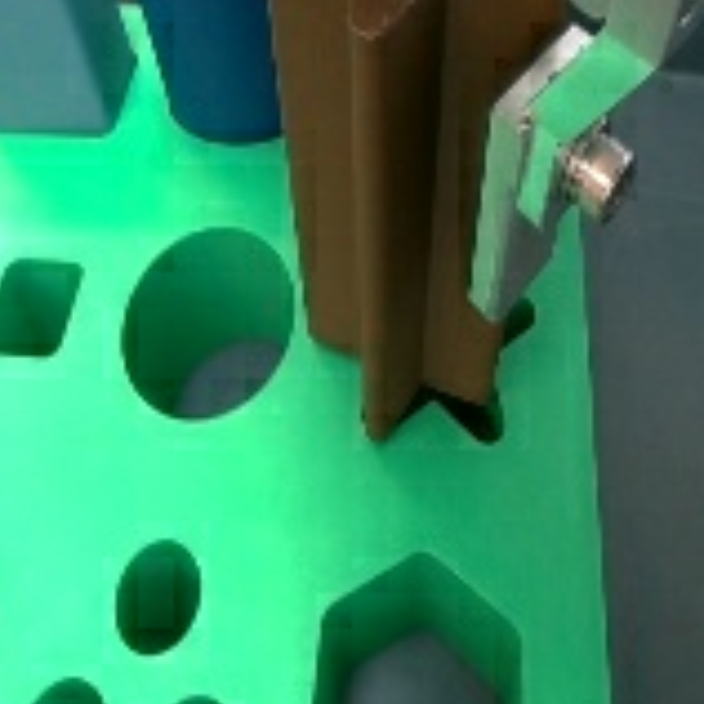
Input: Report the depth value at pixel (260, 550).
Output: 18.0cm
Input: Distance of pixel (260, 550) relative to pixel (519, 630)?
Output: 6.6cm
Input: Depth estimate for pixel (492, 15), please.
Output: 11.8cm
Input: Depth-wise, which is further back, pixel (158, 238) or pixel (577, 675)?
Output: pixel (158, 238)
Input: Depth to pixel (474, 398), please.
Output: 18.2cm
